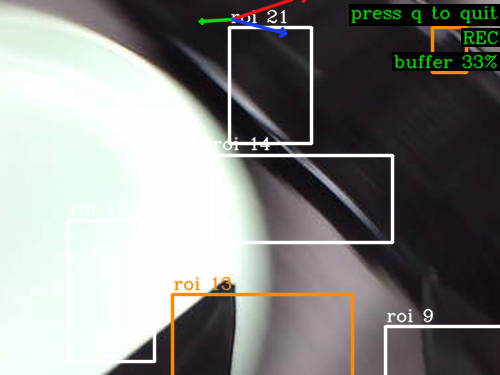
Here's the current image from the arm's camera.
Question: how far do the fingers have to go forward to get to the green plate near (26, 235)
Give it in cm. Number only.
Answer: 11

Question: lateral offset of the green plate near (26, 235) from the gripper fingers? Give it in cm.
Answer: left 12

